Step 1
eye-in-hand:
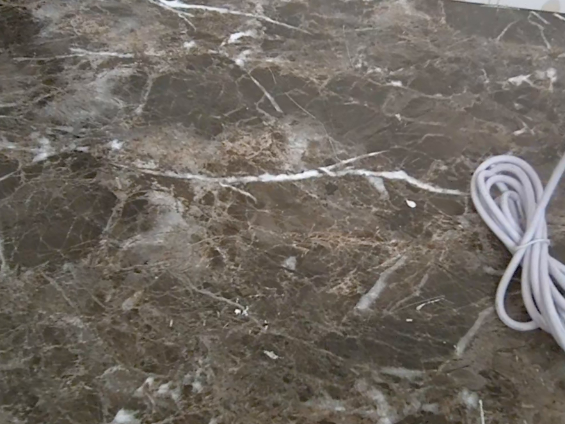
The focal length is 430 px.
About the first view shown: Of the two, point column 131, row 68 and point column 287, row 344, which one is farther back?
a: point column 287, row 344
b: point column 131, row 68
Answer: b
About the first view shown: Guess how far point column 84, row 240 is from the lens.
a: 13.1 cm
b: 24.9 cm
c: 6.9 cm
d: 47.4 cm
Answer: b
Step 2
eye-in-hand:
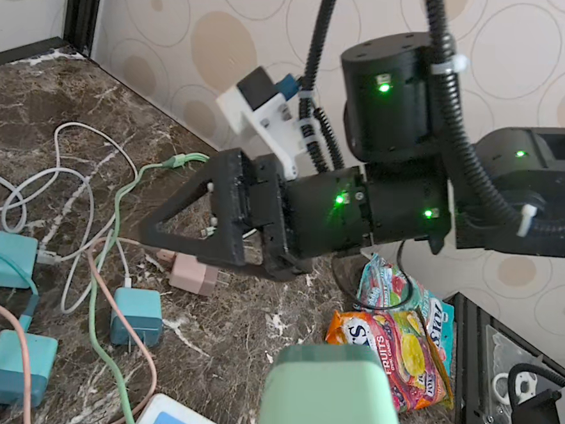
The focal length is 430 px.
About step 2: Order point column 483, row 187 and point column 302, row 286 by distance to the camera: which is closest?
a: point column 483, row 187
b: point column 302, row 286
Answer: a
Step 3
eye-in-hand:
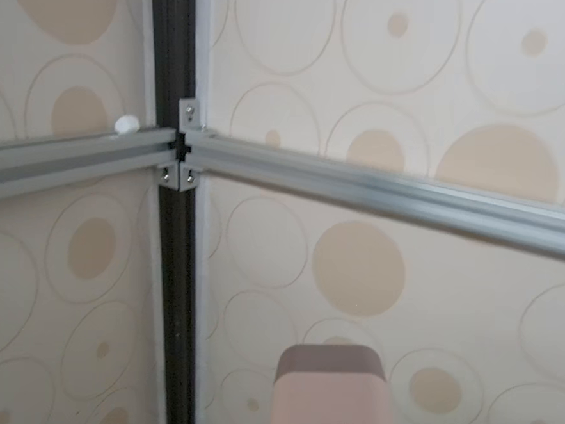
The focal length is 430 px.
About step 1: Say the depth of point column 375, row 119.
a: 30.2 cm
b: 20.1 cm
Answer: a
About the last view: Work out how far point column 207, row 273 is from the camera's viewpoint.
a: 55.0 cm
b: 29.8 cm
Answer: a
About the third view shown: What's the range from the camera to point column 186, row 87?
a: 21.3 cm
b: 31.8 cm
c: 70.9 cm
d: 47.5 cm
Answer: d
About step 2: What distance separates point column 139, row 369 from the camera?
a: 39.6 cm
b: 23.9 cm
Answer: a
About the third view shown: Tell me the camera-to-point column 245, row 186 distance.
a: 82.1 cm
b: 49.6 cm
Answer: b
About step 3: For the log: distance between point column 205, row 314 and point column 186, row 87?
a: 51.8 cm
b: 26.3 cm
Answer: b
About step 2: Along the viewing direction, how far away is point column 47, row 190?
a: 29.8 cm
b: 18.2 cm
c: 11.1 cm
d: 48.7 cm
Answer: d
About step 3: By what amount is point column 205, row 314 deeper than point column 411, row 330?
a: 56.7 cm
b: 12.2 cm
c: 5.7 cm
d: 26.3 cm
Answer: b
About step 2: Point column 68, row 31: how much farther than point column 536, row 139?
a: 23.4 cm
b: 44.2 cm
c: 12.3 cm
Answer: b
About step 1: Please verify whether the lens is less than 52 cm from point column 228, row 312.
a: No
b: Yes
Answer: b
